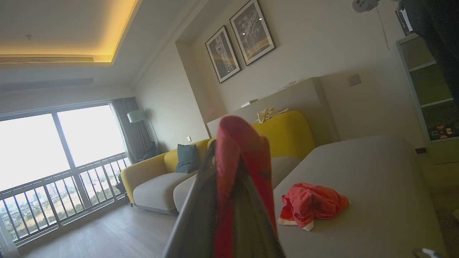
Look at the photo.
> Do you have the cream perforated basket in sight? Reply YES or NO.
NO.
